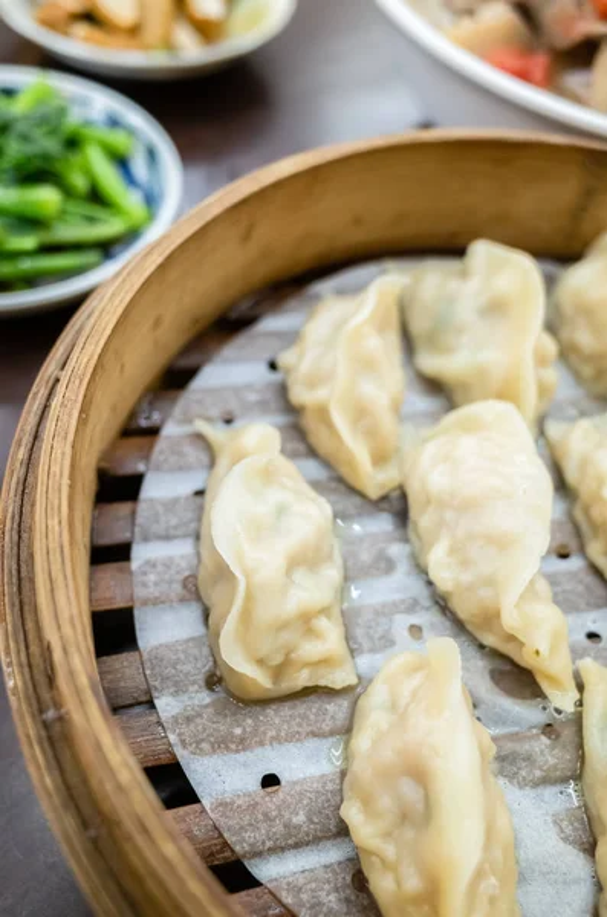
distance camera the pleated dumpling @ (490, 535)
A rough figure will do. 30 centimeters
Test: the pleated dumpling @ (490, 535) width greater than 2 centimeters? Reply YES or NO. YES
